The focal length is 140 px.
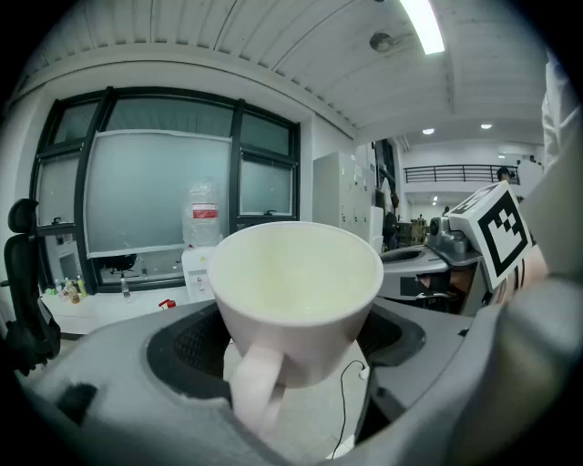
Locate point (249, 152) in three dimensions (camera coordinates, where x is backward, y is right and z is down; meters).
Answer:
(-1.413, -0.486, -0.936)

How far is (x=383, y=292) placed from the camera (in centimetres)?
11.4

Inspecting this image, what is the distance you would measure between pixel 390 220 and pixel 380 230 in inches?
20.90

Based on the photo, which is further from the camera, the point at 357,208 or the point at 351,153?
the point at 351,153

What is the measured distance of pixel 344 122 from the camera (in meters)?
1.958

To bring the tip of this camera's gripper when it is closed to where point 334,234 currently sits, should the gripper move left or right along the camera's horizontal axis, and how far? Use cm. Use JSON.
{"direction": "right", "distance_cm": 2.9}

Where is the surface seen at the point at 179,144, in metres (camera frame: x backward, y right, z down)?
(-1.028, -1.139, -0.917)

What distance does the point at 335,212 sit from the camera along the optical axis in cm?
148.0

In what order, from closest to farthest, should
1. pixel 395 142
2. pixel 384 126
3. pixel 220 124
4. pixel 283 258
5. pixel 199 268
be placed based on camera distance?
pixel 283 258
pixel 199 268
pixel 220 124
pixel 384 126
pixel 395 142

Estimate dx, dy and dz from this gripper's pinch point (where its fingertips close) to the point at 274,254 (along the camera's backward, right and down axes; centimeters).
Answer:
(-0.6, -2.2, -3.6)

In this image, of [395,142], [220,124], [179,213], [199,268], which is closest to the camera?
[199,268]

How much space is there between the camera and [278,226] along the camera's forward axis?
4.67 inches

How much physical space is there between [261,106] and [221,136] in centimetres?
71.7

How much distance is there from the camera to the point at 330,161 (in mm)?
1477

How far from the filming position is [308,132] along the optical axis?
169.3 cm

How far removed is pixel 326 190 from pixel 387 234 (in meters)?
1.903

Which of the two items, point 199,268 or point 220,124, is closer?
point 199,268

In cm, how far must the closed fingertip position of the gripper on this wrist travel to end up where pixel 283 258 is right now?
3.5

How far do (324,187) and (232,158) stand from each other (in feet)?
3.612

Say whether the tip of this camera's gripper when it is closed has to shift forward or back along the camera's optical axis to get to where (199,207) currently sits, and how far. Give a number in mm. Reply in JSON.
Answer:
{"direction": "forward", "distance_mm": 668}

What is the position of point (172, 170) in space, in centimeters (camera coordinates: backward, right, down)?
(-104.0, -117.4, -62.5)

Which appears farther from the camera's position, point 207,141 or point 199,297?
point 207,141

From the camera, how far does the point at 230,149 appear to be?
1365 mm

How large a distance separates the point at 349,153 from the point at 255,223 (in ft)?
6.893

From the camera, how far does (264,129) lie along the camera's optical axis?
1.650 metres

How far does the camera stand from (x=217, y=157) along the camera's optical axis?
129.5 centimetres

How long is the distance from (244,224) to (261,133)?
129.4 cm
